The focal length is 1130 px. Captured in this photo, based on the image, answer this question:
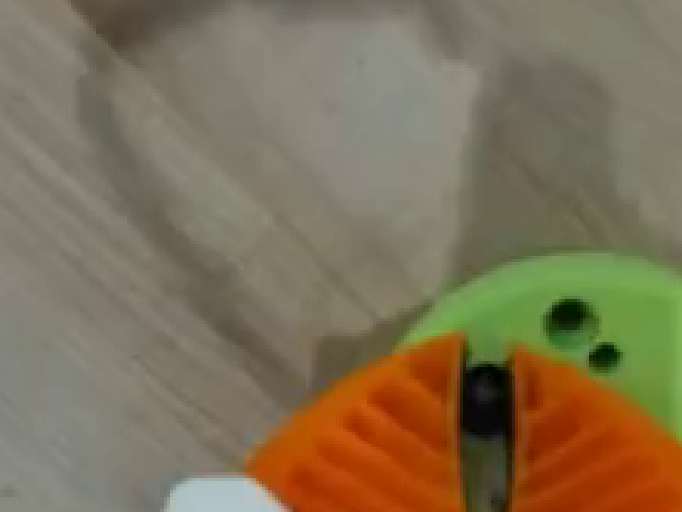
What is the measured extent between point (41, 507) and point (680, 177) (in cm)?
14.7

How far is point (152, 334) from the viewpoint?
0.230m

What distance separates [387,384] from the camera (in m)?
0.168

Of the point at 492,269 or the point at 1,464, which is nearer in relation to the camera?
the point at 492,269

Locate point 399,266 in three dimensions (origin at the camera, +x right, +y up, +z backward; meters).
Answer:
(0.012, -0.002, -0.221)

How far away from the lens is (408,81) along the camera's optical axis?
213mm

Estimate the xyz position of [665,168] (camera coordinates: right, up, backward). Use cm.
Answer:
(6.1, 1.7, -21.0)

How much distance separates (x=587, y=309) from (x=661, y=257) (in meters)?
0.020

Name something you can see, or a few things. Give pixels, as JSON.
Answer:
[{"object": "screw", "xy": [489, 399]}]

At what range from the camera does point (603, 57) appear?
208 mm

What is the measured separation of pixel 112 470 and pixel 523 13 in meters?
0.123

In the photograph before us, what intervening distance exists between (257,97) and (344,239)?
0.103 ft

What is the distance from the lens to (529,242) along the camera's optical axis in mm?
216

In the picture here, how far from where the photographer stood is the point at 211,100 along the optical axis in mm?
219

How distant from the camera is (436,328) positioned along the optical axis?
0.689 feet

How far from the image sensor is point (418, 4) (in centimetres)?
21.0

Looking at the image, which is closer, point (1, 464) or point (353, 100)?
point (353, 100)
